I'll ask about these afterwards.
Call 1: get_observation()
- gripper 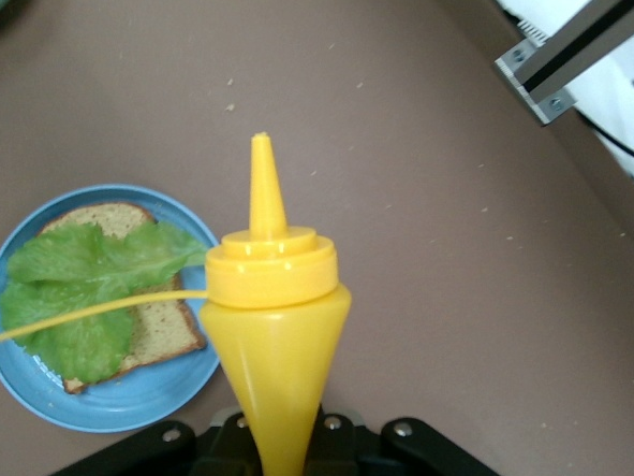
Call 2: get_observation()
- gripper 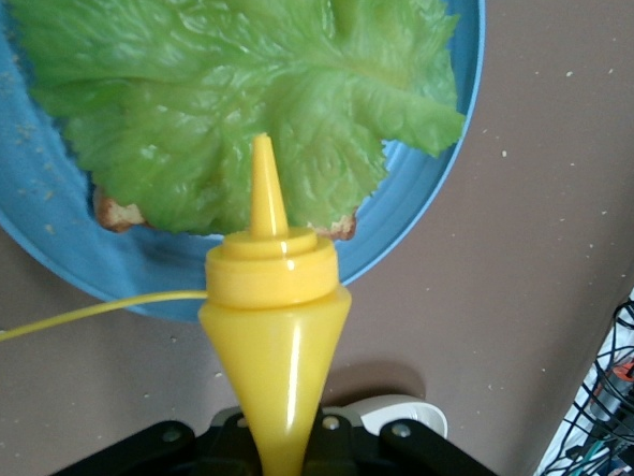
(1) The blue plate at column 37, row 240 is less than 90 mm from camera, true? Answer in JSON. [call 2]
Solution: {"result": false}
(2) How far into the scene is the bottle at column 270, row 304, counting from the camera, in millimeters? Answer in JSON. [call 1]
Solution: {"result_mm": 106}
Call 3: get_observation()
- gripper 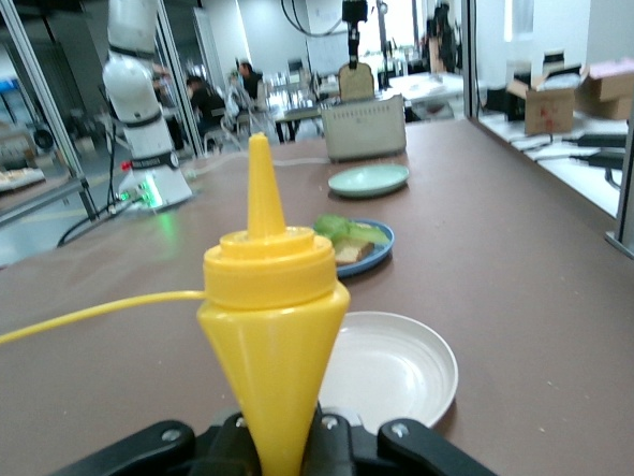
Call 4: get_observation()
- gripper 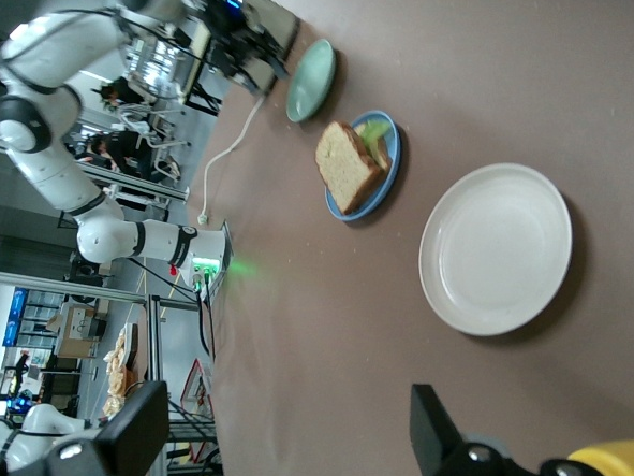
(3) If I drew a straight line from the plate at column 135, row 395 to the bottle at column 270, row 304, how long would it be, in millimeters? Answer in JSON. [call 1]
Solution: {"result_mm": 305}
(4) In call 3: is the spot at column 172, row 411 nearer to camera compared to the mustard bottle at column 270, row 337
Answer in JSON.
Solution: {"result": false}
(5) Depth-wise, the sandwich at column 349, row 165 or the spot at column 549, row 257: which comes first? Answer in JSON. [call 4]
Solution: {"result": "spot at column 549, row 257"}
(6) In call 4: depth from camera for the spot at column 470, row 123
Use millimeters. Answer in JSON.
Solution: {"result_mm": 572}
